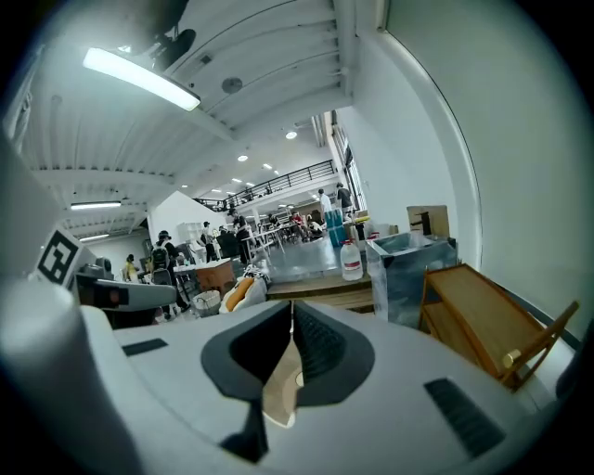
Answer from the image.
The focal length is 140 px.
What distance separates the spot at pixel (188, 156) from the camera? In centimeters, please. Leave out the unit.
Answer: 211.7
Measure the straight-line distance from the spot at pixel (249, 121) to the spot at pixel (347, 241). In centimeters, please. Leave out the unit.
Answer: 237.8
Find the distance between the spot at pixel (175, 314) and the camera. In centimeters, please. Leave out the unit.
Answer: 202.2
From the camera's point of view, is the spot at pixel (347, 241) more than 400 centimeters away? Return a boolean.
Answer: False
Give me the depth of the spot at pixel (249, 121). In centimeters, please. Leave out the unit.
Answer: 183.4
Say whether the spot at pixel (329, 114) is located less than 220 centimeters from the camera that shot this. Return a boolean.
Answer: False
